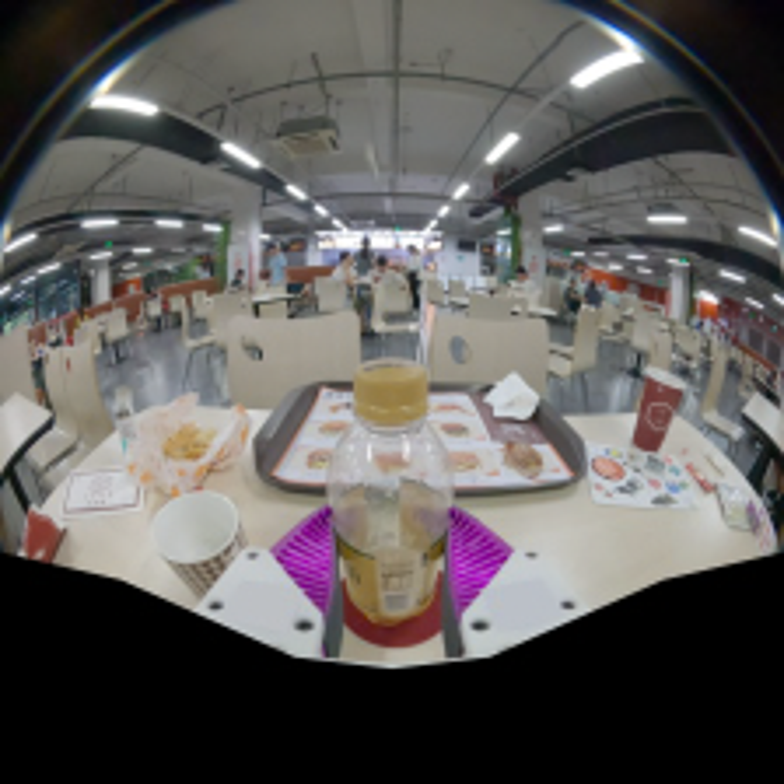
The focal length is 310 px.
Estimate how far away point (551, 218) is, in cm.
581.2
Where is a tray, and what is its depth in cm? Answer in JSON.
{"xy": [281, 428], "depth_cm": 39.0}
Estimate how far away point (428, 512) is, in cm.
10.3
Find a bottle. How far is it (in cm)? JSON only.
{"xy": [390, 477], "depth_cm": 9.9}
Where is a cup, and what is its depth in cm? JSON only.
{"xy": [197, 533], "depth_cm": 18.1}
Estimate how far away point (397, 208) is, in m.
6.703
